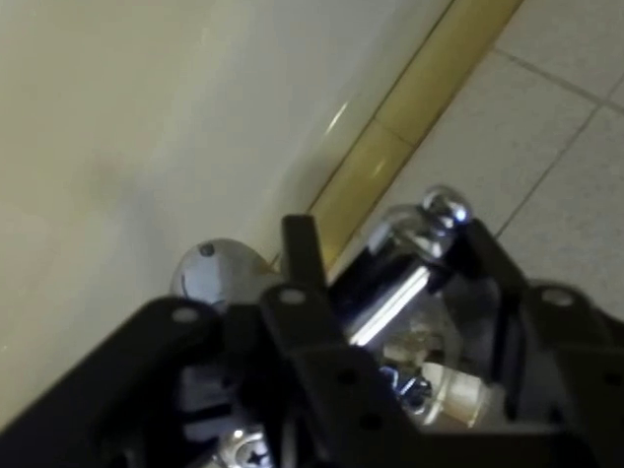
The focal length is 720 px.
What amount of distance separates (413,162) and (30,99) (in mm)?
275

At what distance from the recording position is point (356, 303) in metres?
0.161

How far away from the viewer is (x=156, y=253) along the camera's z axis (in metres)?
0.475

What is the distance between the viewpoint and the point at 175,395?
0.366 feet

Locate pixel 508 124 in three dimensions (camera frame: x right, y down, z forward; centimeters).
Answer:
(8.0, -4.5, 30.4)

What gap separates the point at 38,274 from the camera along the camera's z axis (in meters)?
0.533

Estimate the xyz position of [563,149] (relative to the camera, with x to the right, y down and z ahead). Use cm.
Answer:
(9.0, -3.1, 26.8)

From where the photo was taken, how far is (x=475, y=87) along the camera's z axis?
0.339 metres

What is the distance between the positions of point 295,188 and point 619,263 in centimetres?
19.5

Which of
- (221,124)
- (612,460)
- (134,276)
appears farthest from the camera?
(134,276)

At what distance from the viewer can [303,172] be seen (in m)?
0.388

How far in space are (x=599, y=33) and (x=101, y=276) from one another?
0.385 metres

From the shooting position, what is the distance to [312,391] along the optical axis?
9.5 centimetres

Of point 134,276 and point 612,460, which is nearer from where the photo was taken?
point 612,460

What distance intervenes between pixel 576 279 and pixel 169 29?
331 millimetres

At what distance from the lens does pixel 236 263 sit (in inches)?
8.87

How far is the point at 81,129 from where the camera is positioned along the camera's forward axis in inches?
19.34

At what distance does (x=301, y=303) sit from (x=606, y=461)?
0.180 ft

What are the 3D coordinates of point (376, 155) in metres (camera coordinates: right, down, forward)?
(0.032, -0.040, 0.368)

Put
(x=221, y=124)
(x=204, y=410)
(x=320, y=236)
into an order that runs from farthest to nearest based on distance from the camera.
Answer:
1. (x=221, y=124)
2. (x=320, y=236)
3. (x=204, y=410)

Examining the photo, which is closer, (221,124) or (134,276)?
(221,124)

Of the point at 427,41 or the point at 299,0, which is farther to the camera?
the point at 299,0
